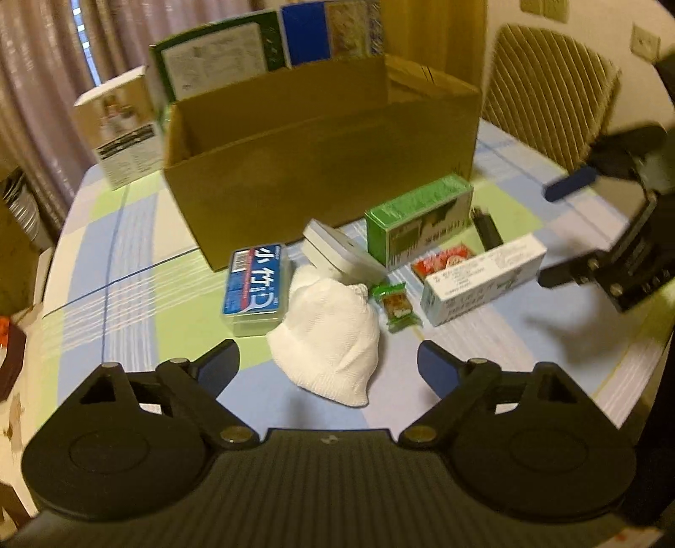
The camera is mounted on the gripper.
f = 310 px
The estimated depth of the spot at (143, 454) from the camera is 4.6 centimetres.
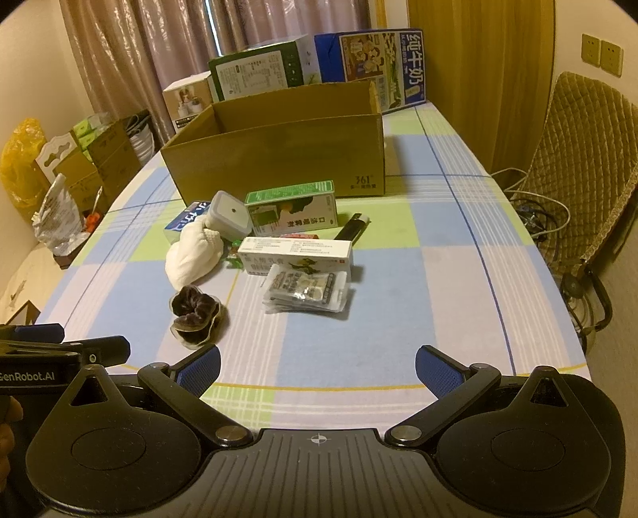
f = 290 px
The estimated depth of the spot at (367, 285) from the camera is 32.2 centimetres.
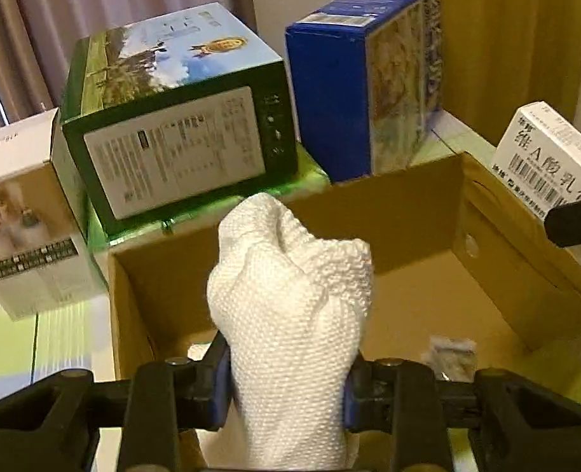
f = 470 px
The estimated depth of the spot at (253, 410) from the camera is 11.5 centimetres.
